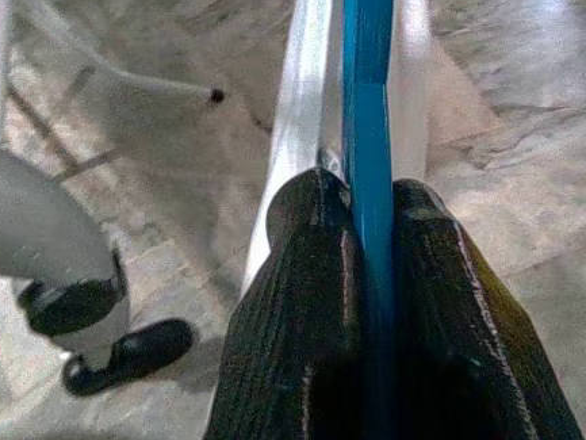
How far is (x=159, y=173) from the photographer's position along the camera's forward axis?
97.2cm

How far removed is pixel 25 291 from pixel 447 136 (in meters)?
0.776

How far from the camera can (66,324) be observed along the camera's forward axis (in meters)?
0.496

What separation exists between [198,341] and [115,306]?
30.2cm

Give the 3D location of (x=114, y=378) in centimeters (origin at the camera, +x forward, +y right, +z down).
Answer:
(75.7, -23.5, 20.7)

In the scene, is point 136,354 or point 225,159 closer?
point 136,354

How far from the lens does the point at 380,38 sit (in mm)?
84

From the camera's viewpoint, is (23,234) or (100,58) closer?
(23,234)

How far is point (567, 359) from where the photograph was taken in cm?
80.4

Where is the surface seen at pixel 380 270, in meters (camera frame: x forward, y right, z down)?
(0.074, 0.012, 0.007)

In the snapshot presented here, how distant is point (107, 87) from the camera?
3.540 feet

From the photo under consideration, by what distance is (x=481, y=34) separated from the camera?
3.820 feet

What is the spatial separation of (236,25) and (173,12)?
14.5cm

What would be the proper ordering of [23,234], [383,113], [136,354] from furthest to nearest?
1. [136,354]
2. [23,234]
3. [383,113]

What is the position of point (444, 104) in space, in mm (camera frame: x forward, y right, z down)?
(1054, 299, -227)

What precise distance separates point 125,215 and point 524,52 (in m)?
0.883

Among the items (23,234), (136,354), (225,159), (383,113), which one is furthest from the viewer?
(225,159)

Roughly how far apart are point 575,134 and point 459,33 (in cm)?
34.0

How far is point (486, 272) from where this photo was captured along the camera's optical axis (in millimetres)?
68

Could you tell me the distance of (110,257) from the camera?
0.509 m

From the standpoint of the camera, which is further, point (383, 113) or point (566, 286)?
point (566, 286)

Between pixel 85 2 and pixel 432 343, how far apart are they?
4.420 feet

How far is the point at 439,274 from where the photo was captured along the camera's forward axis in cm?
6.6
